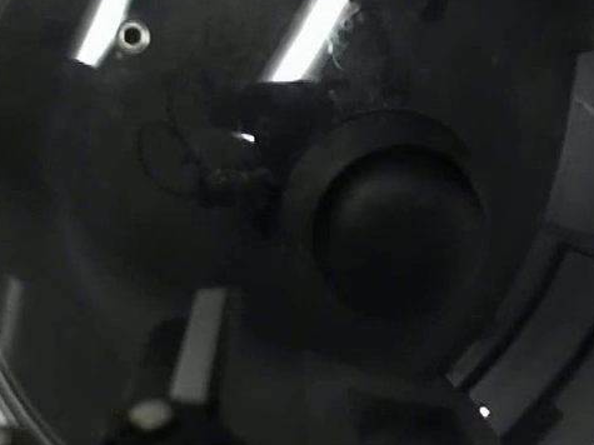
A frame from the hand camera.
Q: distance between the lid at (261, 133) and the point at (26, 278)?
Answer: 3.3 inches
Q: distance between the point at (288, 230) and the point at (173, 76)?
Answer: 2.2 inches
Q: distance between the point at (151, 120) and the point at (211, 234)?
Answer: 1.5 inches
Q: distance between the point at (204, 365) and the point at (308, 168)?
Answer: 5.1 inches
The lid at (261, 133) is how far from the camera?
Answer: 10.4 inches
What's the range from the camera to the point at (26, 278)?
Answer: 10.9 inches
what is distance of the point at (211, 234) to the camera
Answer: 10.8 inches
